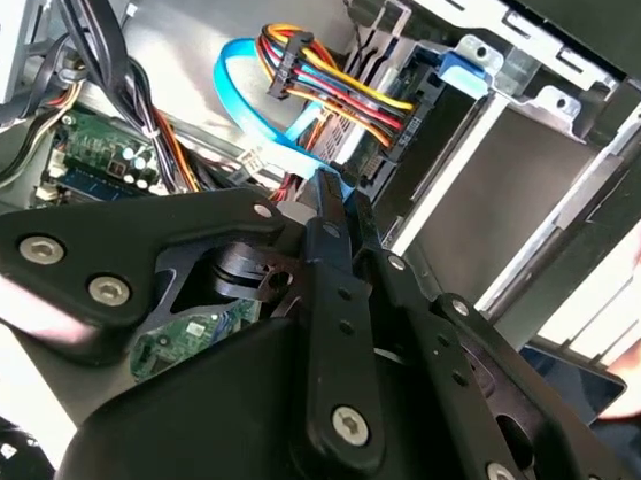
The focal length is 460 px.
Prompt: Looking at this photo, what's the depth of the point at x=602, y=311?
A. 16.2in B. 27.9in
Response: A

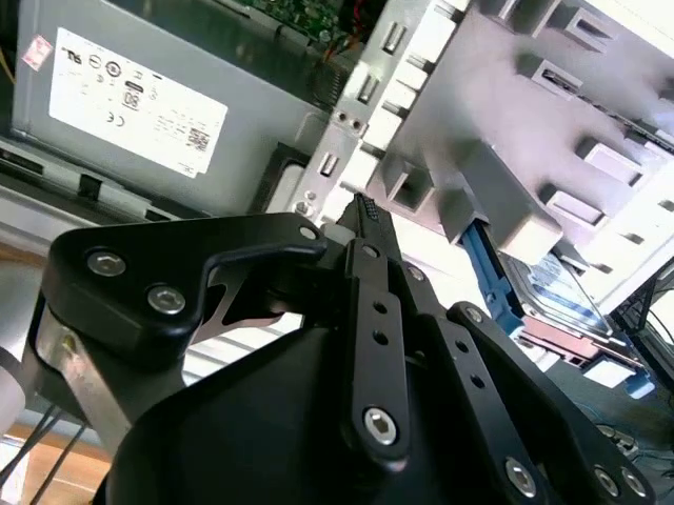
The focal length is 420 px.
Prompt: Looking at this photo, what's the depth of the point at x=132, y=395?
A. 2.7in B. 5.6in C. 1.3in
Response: A

